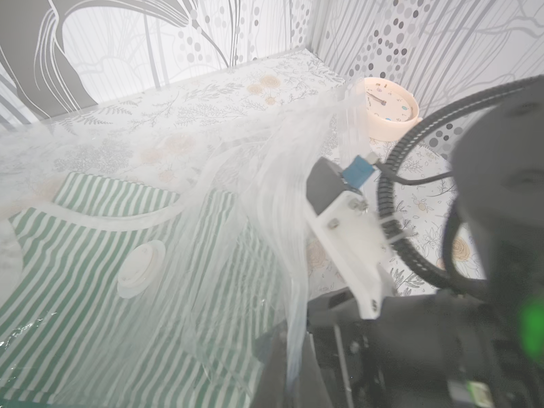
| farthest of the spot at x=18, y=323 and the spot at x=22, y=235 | the spot at x=22, y=235 |
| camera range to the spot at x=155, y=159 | 32 cm |
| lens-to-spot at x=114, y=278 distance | 25 cm |
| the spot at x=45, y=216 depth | 27 cm |
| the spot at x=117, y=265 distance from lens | 26 cm |
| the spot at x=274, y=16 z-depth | 45 cm |
